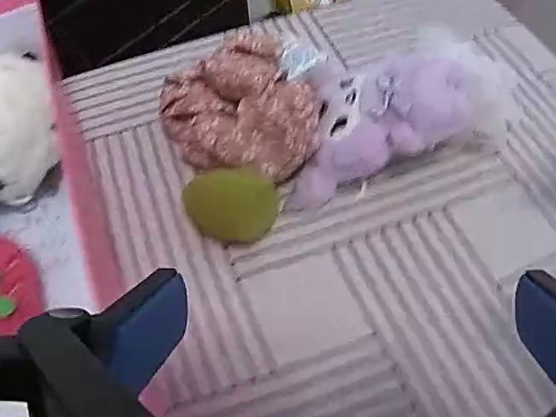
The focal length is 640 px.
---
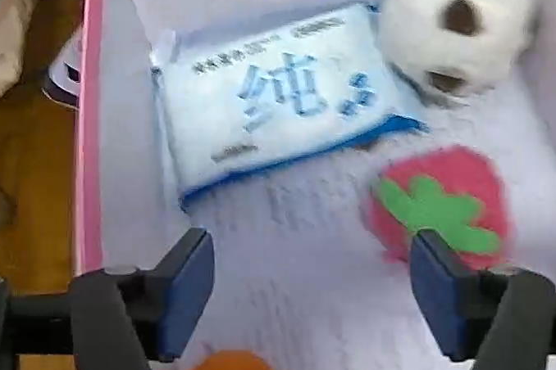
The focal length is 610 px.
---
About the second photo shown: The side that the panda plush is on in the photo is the right.
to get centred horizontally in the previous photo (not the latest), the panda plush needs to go right.
